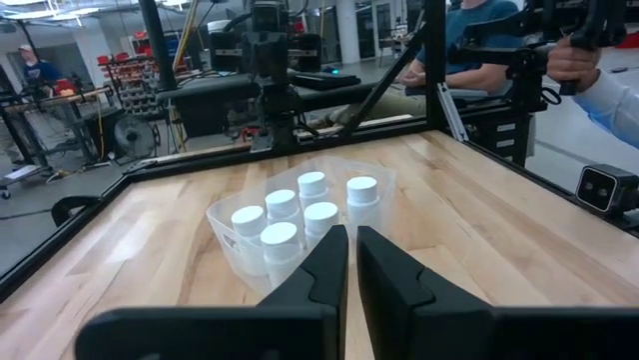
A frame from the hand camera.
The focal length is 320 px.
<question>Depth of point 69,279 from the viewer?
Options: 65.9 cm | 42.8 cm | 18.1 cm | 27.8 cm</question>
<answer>42.8 cm</answer>
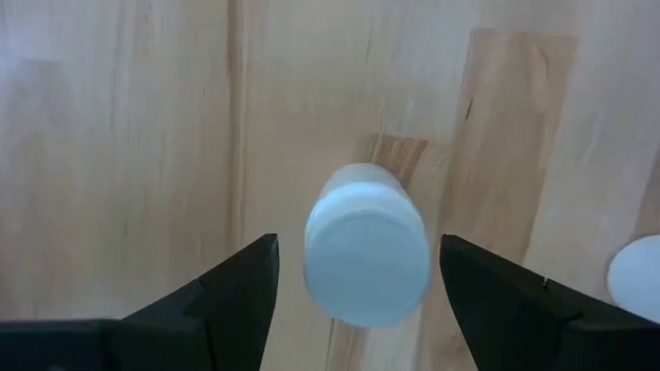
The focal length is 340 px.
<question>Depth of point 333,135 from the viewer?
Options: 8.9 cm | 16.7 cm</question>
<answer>16.7 cm</answer>
